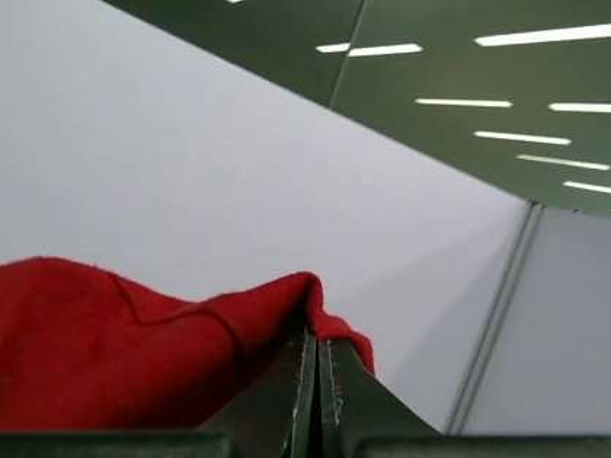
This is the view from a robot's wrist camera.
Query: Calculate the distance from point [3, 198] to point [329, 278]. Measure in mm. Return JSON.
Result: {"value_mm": 467}
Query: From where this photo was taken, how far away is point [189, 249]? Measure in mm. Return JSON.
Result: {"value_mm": 777}
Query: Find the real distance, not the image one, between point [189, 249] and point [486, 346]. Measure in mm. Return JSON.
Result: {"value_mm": 663}
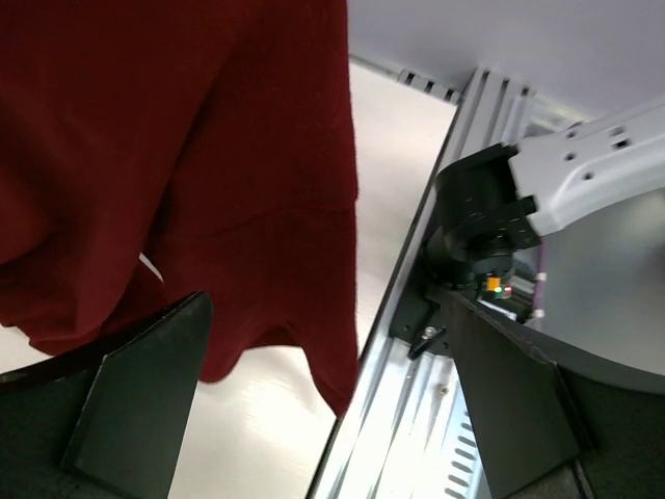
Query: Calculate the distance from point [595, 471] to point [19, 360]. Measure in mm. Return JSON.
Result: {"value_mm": 420}
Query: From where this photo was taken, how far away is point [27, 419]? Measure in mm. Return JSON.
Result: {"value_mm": 61}
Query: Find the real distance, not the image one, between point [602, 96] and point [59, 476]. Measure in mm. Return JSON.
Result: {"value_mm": 668}
